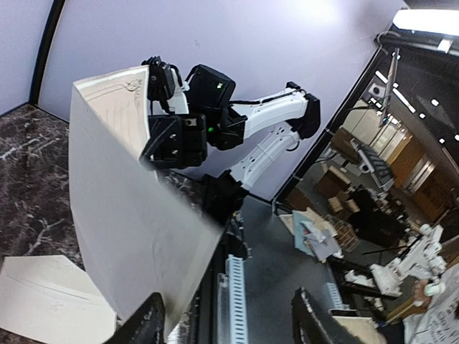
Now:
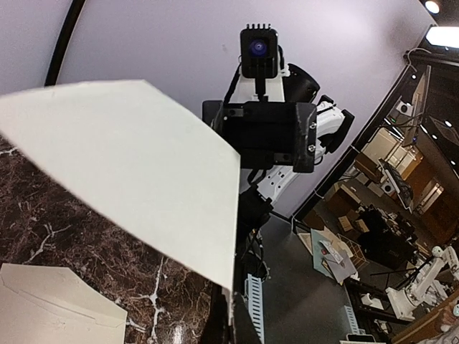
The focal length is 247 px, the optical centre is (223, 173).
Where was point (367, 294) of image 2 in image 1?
[351, 271]
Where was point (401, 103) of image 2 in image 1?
[374, 85]
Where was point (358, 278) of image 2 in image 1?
[340, 256]
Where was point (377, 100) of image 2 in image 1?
[349, 84]
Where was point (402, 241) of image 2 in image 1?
[393, 220]
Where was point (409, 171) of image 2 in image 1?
[398, 150]
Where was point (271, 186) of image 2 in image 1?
[242, 170]
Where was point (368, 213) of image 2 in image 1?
[358, 193]
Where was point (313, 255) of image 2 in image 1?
[295, 235]
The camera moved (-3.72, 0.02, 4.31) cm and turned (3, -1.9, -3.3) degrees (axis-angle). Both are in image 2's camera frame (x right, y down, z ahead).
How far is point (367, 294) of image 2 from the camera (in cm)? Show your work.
Same point in image 1: (351, 271)
Lens distortion: too large to triangulate
Depth ≈ 70.9 cm
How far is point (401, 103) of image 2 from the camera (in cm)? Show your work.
Same point in image 1: (374, 85)
Lens distortion: too large to triangulate
Depth ≈ 62.9 cm
